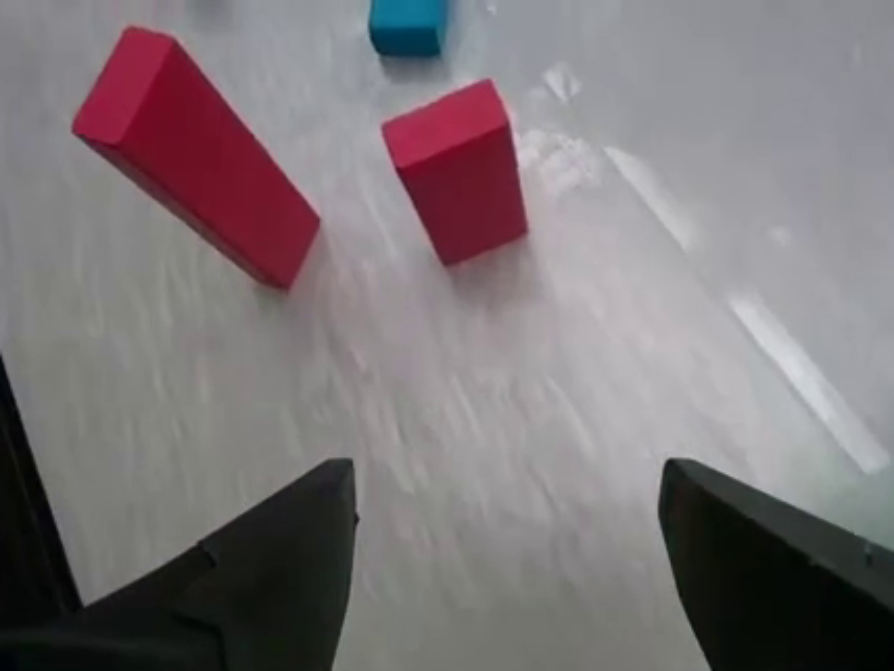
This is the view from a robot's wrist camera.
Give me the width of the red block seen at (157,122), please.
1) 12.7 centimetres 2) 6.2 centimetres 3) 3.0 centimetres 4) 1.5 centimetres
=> 3) 3.0 centimetres
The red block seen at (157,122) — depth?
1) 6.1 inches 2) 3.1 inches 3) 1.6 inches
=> 1) 6.1 inches
